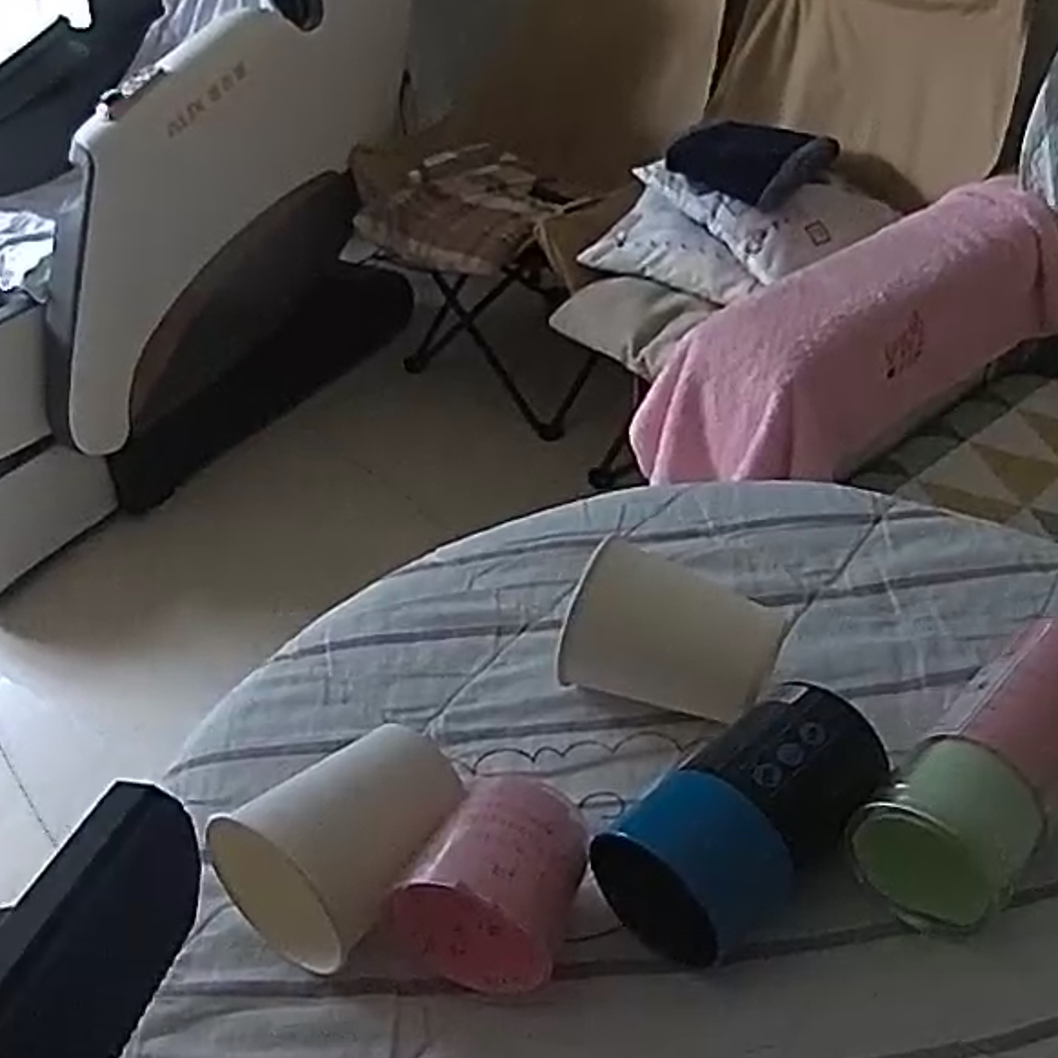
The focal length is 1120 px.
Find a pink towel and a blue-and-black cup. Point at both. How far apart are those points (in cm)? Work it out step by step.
Pink towel: pixel (862, 346), depth: about 115.2 cm
Blue-and-black cup: pixel (735, 846), depth: about 38.2 cm
Offset in the image plane: about 32.2 cm
Depth offset = 115.2 - 38.2 = 77.0 cm
Distance = sqrt(offset in the image plane^2 + depth offset^2) = sqrt(32.2^2 + 77.0^2) = 83.5 cm
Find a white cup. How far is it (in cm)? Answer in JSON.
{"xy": [326, 864], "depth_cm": 36.7}
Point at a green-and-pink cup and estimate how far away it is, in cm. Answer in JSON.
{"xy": [989, 791], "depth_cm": 39.0}
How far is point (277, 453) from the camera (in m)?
1.988
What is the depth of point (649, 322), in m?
1.564
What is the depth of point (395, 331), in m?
2.308
